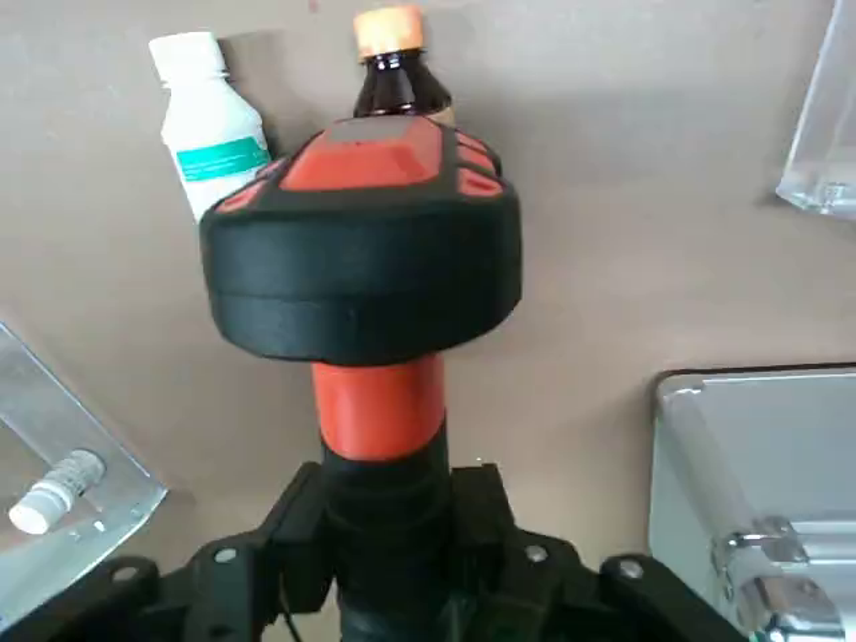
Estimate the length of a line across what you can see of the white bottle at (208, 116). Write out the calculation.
Real span: about 4.2 cm
Edges: (162, 136), (247, 101)
Span in the image = sqrt((247 - 162)^2 + (136 - 101)^2) = 92 px
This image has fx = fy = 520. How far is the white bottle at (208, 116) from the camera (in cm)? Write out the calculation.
Depth = focal length * real span / span in the image = 520 * 4.2 / 92 = 23.7 cm
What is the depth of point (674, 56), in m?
0.23
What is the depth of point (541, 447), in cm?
33.9
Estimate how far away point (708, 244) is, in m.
0.26
